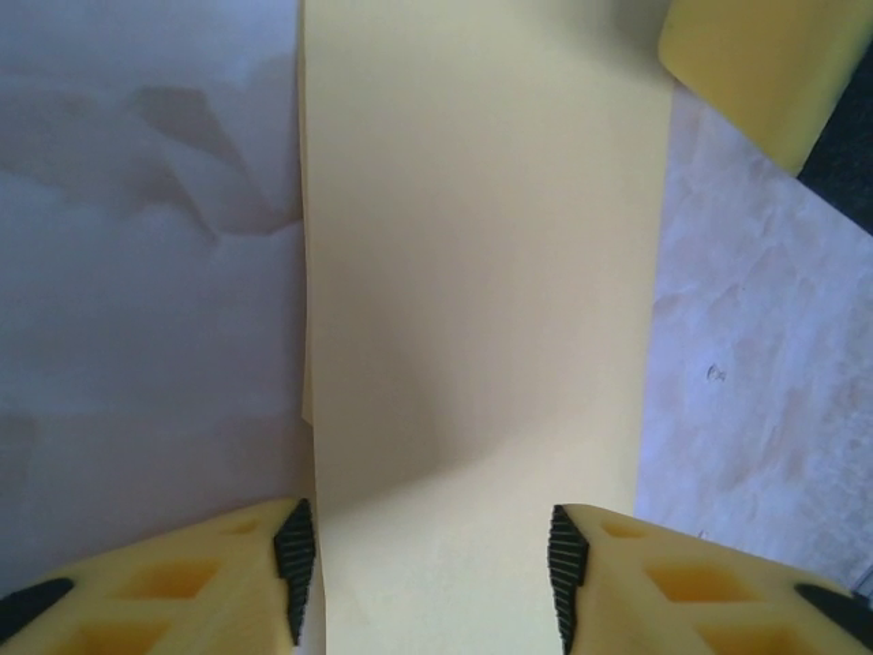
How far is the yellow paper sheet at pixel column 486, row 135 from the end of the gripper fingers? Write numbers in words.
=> three inches
